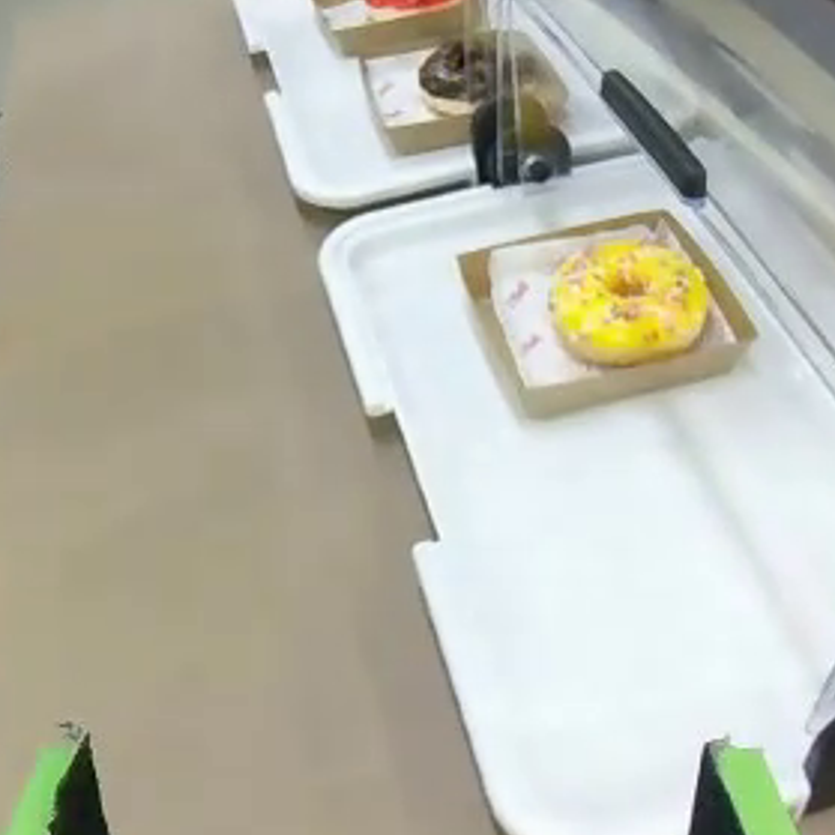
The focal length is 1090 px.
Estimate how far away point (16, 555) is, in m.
0.60
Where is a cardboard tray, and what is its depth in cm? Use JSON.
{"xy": [710, 360], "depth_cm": 58.4}
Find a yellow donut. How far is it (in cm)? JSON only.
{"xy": [629, 300], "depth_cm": 60.7}
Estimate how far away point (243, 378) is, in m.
0.66
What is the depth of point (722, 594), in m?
0.50
